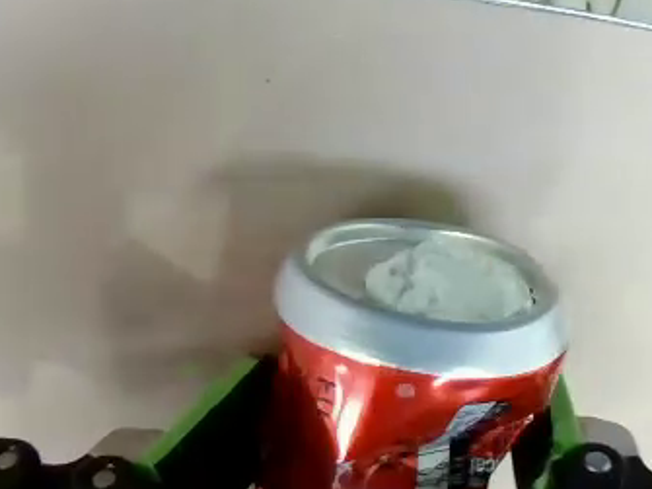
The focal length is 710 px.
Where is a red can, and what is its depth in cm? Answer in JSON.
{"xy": [425, 341], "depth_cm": 9.8}
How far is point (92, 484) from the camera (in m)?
0.095
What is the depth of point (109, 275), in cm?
12.7
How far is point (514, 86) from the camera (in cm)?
13.1
